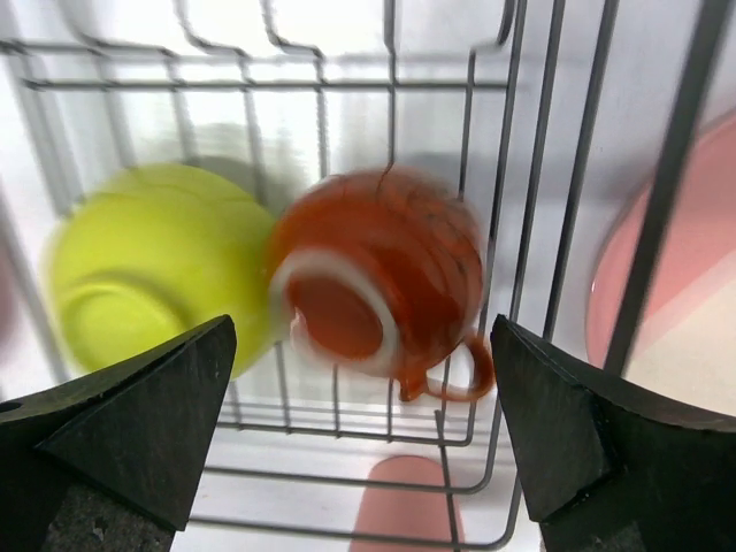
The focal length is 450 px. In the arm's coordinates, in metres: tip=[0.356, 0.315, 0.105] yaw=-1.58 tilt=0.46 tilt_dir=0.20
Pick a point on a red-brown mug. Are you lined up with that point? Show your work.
Red-brown mug: at (376, 263)
Where the gripper would land: (361, 329)
Gap right in the image ≈ 0.005 m
Gap up in the image ≈ 0.023 m
Image right, in the arm's axes = (cos(yaw), sin(yaw)) = (cos(-1.58), sin(-1.58)) = (-0.009, -1.000)
Image up, in the arm's axes = (-sin(yaw), cos(yaw)) = (1.000, -0.009)
Move = gap right × image right + gap up × image up = 0.005 × (-0.009, -1.000) + 0.023 × (1.000, -0.009) = (0.023, -0.005) m
Goal = tip + move = (0.356, 0.315) + (0.023, -0.005) = (0.379, 0.310) m
Length of the move = √(0.023² + (-0.005)²) = 0.024 m
Lined up (within 0.02 m)? 0.024 ≥ 0.02, so no
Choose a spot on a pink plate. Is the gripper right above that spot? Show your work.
Pink plate: at (702, 238)
Where the gripper would land: (361, 329)
Gap right in the image ≈ 0.150 m
Gap up in the image ≈ 0.005 m
Image right, in the arm's axes = (cos(yaw), sin(yaw)) = (cos(-1.58), sin(-1.58)) = (-0.009, -1.000)
Image up, in the arm's axes = (-sin(yaw), cos(yaw)) = (1.000, -0.009)
Move = gap right × image right + gap up × image up = 0.150 × (-0.009, -1.000) + 0.005 × (1.000, -0.009) = (0.004, -0.150) m
Goal = tip + move = (0.356, 0.315) + (0.004, -0.150) = (0.360, 0.165) m
Length of the move = √(0.004² + (-0.150)²) = 0.150 m
Lined up (within 0.02 m)? 0.150 ≥ 0.02, so no
